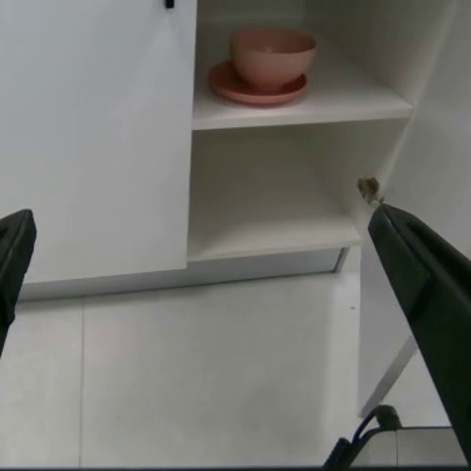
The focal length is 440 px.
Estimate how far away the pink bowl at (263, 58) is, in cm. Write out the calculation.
True size ≈ 12.6 cm
Edges: (232, 58), (311, 58)
Size in pixels = 311 − 232 = 79 px
Distance from the camera = focal length × true size ÷ size in pixels = 440 × 12.6 ÷ 79 = 70.2 cm
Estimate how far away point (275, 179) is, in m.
1.009
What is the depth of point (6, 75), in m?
0.573
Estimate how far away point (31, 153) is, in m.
0.648
